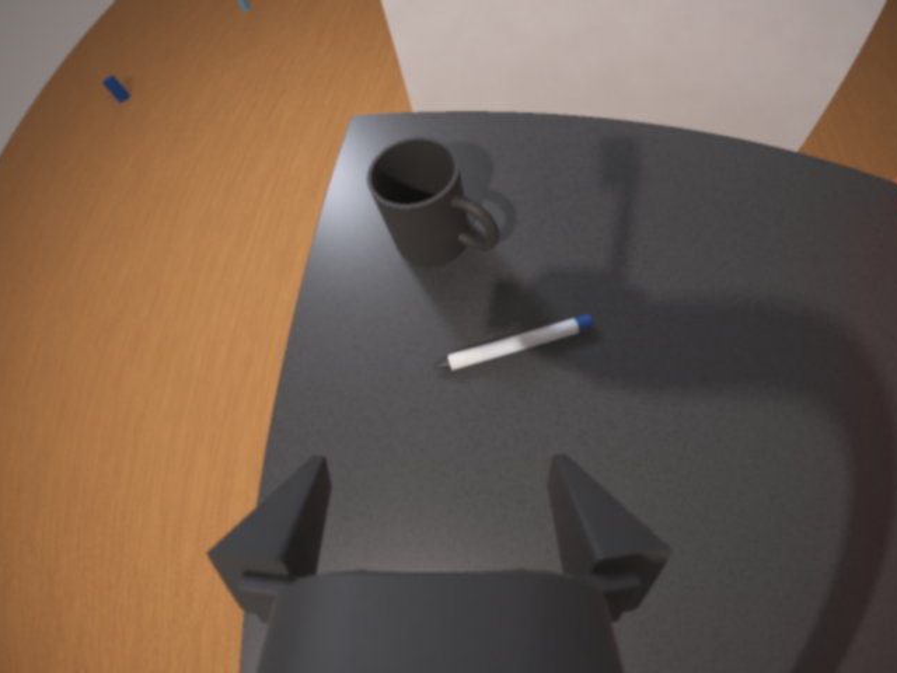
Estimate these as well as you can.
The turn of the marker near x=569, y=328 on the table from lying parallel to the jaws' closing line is 14°.
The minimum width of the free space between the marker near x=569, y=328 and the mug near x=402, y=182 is 3 inches.
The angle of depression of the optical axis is 70°.
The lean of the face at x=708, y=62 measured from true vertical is 0°.
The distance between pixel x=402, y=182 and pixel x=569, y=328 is 7 inches.
